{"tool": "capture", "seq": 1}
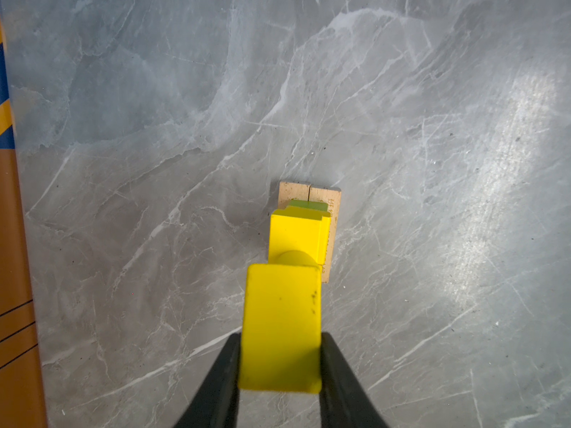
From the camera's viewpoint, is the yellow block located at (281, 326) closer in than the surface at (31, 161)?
yes

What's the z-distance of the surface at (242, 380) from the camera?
3.2 inches

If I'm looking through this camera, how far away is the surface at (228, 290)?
9.7 inches

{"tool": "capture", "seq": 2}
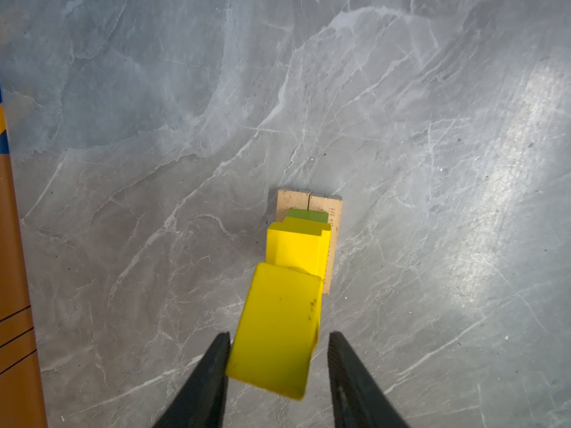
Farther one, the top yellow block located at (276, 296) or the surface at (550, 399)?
the surface at (550, 399)

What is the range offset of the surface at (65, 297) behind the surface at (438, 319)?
3.5 inches

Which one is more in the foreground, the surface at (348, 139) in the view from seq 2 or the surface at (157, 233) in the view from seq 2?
the surface at (348, 139) in the view from seq 2

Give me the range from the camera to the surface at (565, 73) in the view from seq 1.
6.2 inches

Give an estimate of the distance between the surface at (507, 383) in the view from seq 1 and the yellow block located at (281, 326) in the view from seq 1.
9.7 inches

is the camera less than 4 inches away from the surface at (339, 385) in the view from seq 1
yes

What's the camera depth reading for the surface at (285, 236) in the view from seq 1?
5.5 inches

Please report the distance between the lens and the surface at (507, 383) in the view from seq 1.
8.3 inches

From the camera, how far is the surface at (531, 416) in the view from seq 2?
8.0 inches

